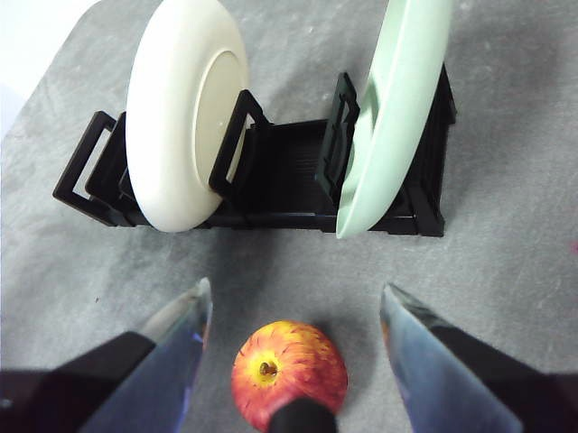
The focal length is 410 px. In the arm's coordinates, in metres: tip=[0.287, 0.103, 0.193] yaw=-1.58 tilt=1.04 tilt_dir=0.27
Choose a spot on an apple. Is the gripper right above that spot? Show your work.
Apple: at (287, 363)
Going straight down, the gripper lands at: (409, 398)
Error right in the picture ≈ -0.058 m
Error up in the picture ≈ 0.012 m
Picture right, in the arm's axes = (cos(yaw), sin(yaw)) = (cos(-1.58), sin(-1.58)) = (-0.009, -1.000)
Picture up, in the arm's axes = (-sin(yaw), cos(yaw)) = (1.000, -0.009)
Move = error right · picture right + error up · picture up = -0.058 · (-0.009, -1.000) + 0.012 · (1.000, -0.009) = (0.013, 0.058) m
Target = tip + move = (0.287, 0.103) + (0.013, 0.058) = (0.300, 0.161) m
Length of the move = √(0.013² + 0.058²) = 0.059 m
Lined up (within 0.02 m)? 0.059 ≥ 0.02, so no
